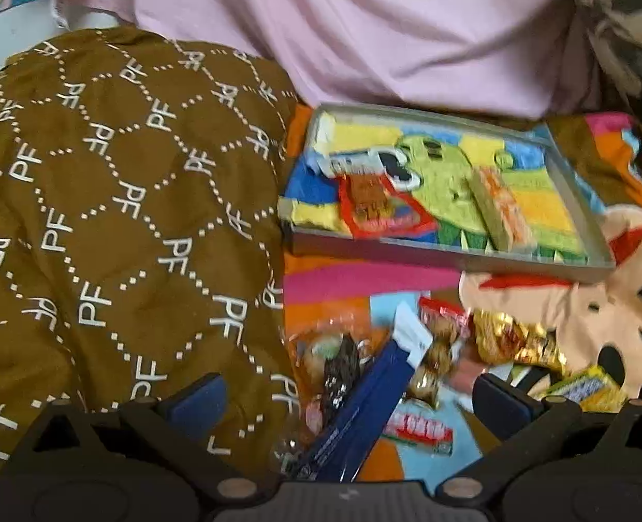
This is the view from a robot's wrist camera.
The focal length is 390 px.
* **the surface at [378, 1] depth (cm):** 48
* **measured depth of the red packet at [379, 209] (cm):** 37
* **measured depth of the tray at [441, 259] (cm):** 34
